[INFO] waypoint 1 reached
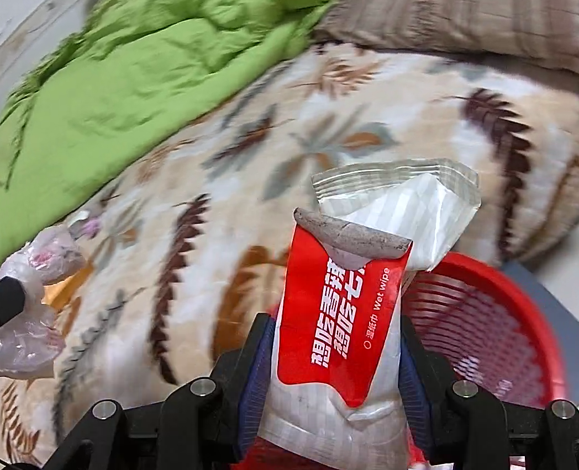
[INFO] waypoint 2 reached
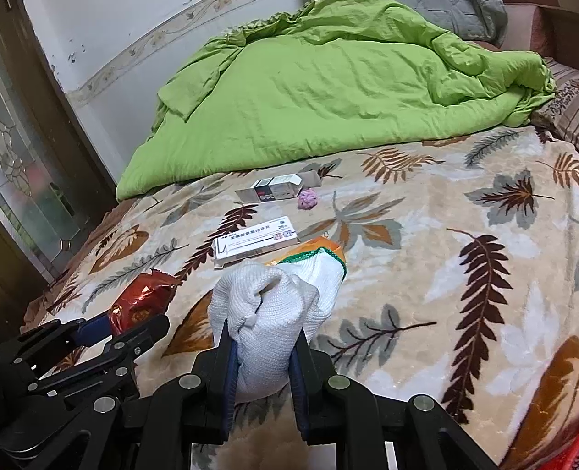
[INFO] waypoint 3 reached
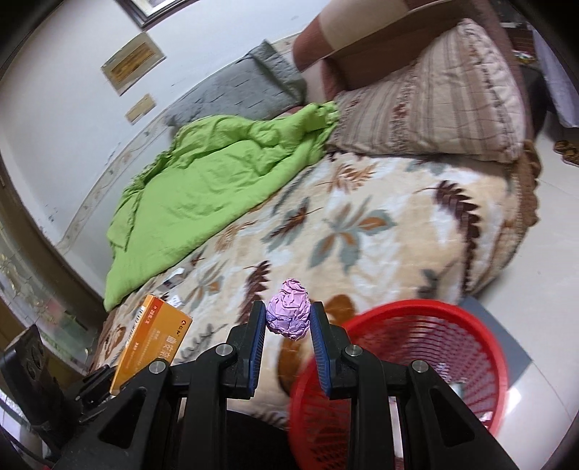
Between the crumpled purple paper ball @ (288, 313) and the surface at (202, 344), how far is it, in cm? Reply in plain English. Measured in 3D, the distance from the surface at (202, 344) to the crumpled purple paper ball @ (288, 313) is 29.0 centimeters.
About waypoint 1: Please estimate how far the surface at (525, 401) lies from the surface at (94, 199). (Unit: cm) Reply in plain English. From the surface at (525, 401) to the surface at (94, 199) it is 82.6 centimeters.
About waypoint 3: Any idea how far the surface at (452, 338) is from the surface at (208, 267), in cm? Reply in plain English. The segment joining the surface at (452, 338) and the surface at (208, 267) has a length of 54.9 centimeters.
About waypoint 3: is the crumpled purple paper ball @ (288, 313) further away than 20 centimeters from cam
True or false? false
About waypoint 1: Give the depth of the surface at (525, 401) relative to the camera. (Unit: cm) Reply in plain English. Measured from the camera, the surface at (525, 401) is 14.6 centimeters away.
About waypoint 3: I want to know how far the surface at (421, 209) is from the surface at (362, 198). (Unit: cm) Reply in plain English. The surface at (421, 209) and the surface at (362, 198) are 12.9 centimeters apart.
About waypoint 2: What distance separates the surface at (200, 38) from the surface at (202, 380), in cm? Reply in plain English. A straight line from the surface at (200, 38) to the surface at (202, 380) would be 112.9 centimeters long.
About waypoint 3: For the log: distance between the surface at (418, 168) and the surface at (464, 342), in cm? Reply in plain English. Taking depth into account, the surface at (418, 168) and the surface at (464, 342) are 32.7 centimeters apart.
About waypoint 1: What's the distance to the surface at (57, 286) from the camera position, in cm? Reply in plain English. The camera depth at the surface at (57, 286) is 43.3 centimeters.
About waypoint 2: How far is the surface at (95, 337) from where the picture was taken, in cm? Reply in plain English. The distance between the lens and the surface at (95, 337) is 15.8 centimeters.
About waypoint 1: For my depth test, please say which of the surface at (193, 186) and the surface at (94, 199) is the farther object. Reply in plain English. Looking at the surface at (193, 186) and the surface at (94, 199), the one further back is the surface at (94, 199).
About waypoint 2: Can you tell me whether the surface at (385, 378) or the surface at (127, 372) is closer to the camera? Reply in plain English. Looking at the surface at (385, 378) and the surface at (127, 372), what sits nearer the lens is the surface at (127, 372).
